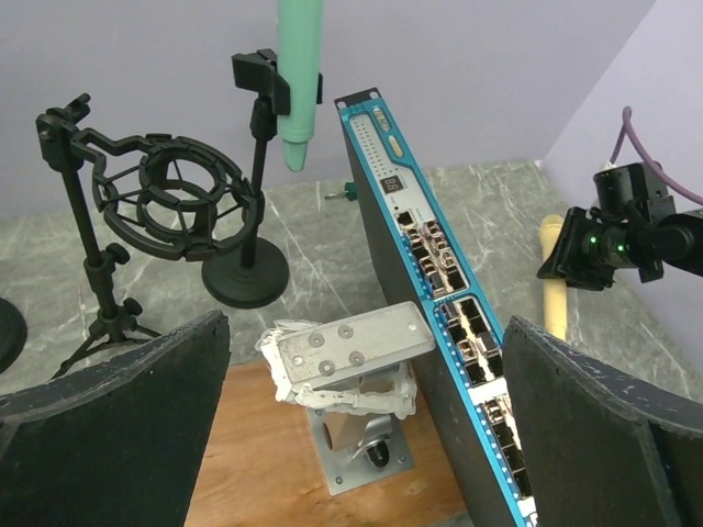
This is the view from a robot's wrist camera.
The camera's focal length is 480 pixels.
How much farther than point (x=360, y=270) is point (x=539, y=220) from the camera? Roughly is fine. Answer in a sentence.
Seen from the camera, point (x=539, y=220) lies further off than point (x=360, y=270) by about 7 inches.
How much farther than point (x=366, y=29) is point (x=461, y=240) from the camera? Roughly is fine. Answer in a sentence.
Seen from the camera, point (x=461, y=240) lies further off than point (x=366, y=29) by about 7 inches.
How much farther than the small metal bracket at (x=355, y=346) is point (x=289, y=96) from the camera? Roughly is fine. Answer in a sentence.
Seen from the camera, point (x=289, y=96) lies further off than the small metal bracket at (x=355, y=346) by about 3 inches.
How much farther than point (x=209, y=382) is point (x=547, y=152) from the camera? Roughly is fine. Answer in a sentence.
Seen from the camera, point (x=547, y=152) lies further off than point (x=209, y=382) by about 33 inches.
